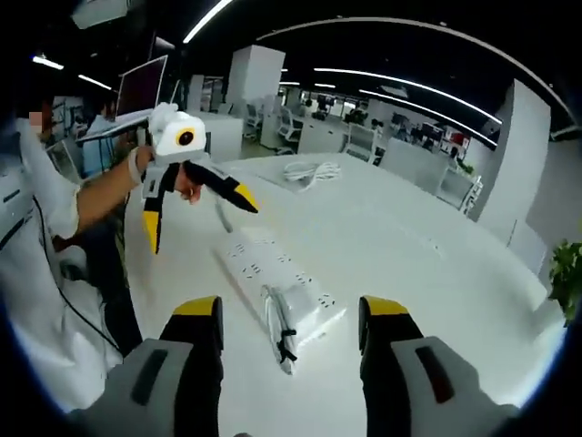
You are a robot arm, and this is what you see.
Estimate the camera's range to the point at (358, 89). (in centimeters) 392.1
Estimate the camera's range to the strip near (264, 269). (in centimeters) 26.1
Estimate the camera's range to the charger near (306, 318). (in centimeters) 20.4
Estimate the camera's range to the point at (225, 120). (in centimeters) 188.2
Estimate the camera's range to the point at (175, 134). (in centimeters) 19.7
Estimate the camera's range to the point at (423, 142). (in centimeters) 363.4
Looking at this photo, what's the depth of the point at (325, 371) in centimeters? 16.4
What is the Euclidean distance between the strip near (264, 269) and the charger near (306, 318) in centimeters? 9.2
